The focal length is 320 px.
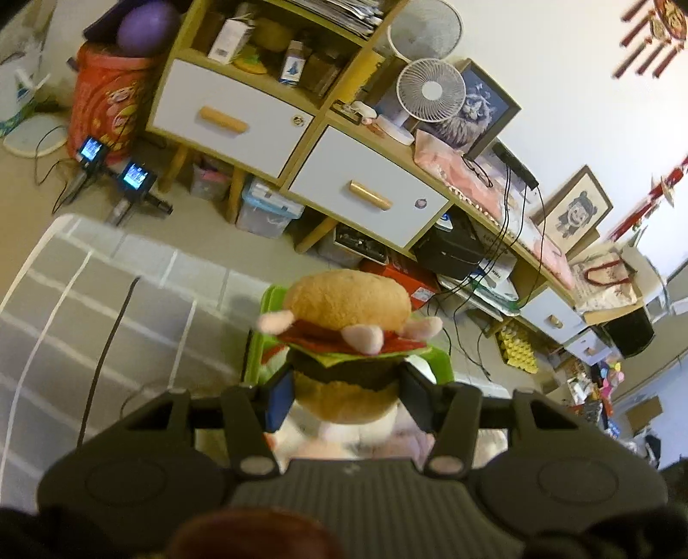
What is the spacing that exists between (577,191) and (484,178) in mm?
526

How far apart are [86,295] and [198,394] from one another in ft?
0.50

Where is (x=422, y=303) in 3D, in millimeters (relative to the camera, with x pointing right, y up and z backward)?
(243, -26, -1086)

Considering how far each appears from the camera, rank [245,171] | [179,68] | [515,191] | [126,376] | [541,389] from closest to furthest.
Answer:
[126,376], [179,68], [245,171], [515,191], [541,389]

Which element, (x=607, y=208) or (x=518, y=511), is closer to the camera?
(x=518, y=511)

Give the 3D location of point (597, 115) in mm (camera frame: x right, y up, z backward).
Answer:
(920, 674, -784)

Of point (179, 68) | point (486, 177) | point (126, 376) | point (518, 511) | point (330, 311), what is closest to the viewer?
point (518, 511)

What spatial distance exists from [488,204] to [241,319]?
2.542 ft

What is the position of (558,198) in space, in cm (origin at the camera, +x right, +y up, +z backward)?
(83.5, 39.4, -105.4)

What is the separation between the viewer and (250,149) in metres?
0.67

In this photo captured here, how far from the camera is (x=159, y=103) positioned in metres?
0.55

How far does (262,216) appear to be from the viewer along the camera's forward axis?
0.85 metres

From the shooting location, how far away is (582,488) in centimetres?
4.2

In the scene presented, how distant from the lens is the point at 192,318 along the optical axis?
11.84 inches

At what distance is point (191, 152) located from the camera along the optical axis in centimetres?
74.4

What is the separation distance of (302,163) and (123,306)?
567 millimetres

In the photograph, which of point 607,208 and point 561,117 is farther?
point 607,208

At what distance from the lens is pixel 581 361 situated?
4.702 ft

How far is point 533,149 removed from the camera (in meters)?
0.92

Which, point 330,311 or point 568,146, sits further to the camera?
point 568,146

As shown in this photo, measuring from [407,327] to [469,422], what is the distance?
0.08 m

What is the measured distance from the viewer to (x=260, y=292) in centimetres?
38.2

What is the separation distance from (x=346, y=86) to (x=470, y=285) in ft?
2.35
